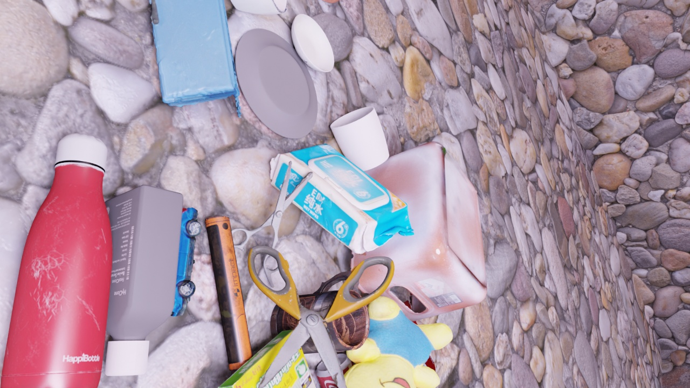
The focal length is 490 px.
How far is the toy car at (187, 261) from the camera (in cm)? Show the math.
Edge pixels: (193, 208), (181, 315)
True size across the line of sight ≈ 11.8 cm
Size in pixels = √((193 - 181)² + (315 - 208)²) = 108 px
Distance = focal length · true size / size in pixels = 490 · 11.8 / 108 = 53.5 cm
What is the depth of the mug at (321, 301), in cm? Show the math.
Edge pixels: (270, 319), (369, 319)
True size across the line of sight ≈ 13.2 cm
Size in pixels = 369 - 270 = 99 px
Distance = focal length · true size / size in pixels = 490 · 13.2 / 99 = 65.3 cm
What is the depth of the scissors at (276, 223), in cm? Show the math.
Edge pixels: (311, 172), (270, 282)
True size across the line of sight ≈ 15.7 cm
Size in pixels = √((311 - 270)² + (282 - 172)²) = 117 px
Distance = focal length · true size / size in pixels = 490 · 15.7 / 117 = 65.8 cm
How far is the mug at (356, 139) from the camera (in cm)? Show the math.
Edge pixels: (350, 112), (374, 167)
True size across the line of sight ≈ 10.6 cm
Size in pixels = √((374 - 350)² + (167 - 112)²) = 60 px
Distance = focal length · true size / size in pixels = 490 · 10.6 / 60 = 86.6 cm
